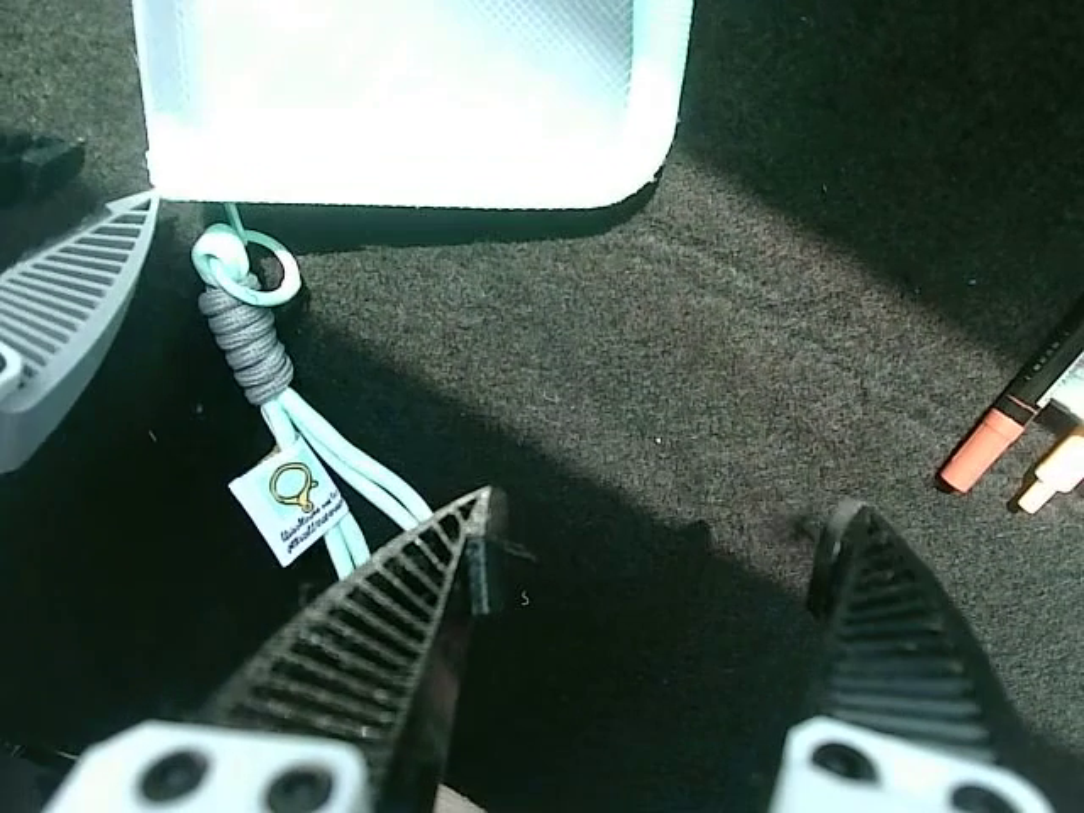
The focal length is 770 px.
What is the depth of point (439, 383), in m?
0.227
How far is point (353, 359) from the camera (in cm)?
22.5
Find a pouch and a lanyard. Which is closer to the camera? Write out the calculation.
Pouch: at (407, 85), depth ≈ 19.9 cm
Lanyard: at (332, 502), depth ≈ 23.8 cm
Comparison: 19.9 < 23.8
Answer: pouch
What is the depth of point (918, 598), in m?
0.101
